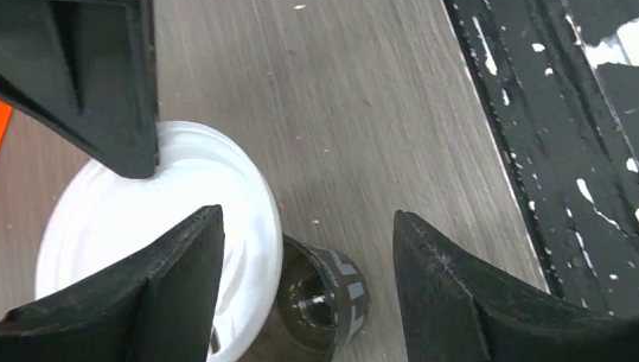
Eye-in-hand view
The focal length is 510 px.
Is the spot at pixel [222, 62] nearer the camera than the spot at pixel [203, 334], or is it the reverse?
spot at pixel [203, 334]

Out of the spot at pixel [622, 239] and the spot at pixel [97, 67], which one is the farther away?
spot at pixel [622, 239]

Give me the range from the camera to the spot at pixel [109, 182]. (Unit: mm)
190

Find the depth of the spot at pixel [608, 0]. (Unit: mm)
291

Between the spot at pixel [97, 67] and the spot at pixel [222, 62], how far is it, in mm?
256

